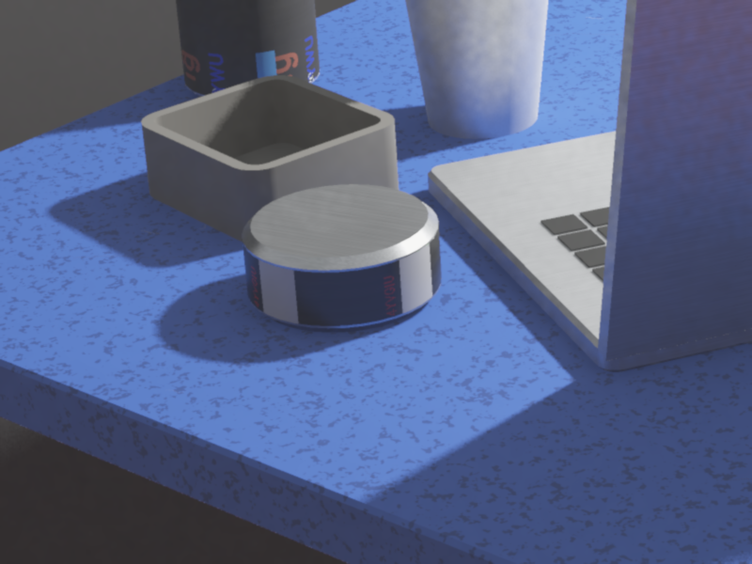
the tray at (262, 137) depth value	44.8 inches
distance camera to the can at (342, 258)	37.0 inches
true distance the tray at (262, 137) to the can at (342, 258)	8.4 inches
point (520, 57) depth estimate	44.2 inches
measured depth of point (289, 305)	37.4 inches
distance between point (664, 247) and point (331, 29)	18.7 inches
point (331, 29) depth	51.5 inches
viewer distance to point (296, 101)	44.3 inches
